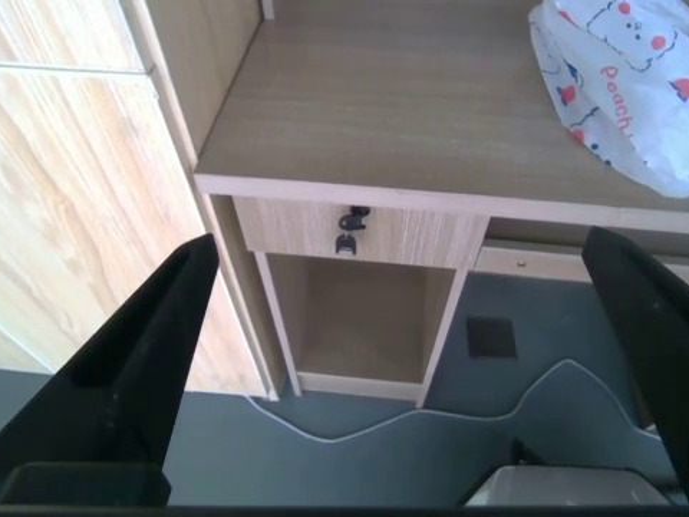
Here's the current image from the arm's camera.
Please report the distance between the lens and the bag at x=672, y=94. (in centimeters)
Depth: 43.0 centimeters.

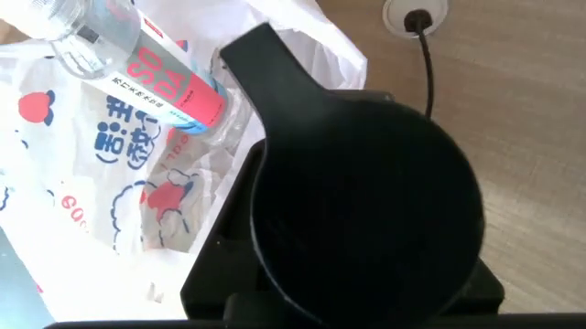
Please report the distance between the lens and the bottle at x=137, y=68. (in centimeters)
Depth: 18.9 centimeters.

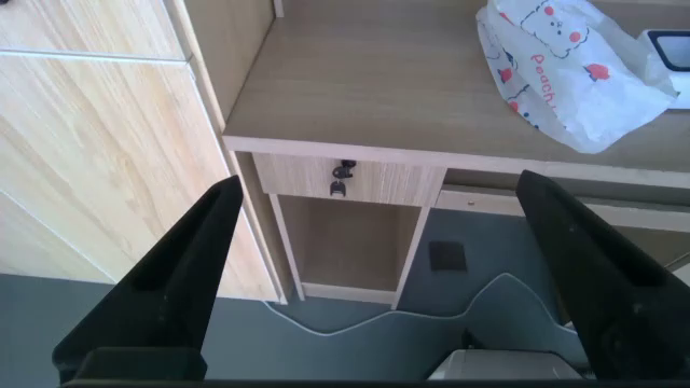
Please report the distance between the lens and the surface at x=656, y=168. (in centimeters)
Depth: 46.2 centimeters.

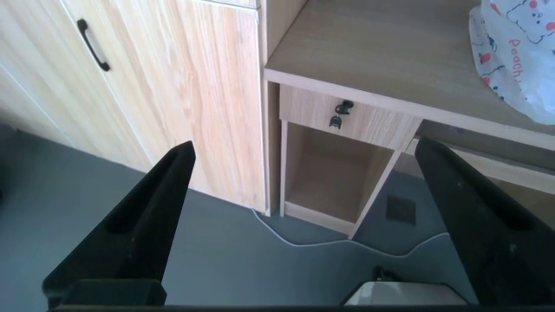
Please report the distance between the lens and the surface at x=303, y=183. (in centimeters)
Depth: 109.3 centimeters.

